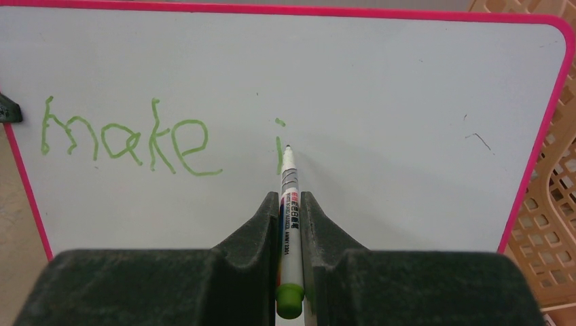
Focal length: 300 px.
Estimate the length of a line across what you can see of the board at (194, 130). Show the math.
Actual size ≈ 42.1 cm
Edges: (6, 128), (543, 136)
Apparent size = √((543 - 6)² + (136 - 128)²) = 537 px
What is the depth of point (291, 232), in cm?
11.6
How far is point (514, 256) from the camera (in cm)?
35.5
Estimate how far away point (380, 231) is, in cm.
25.5
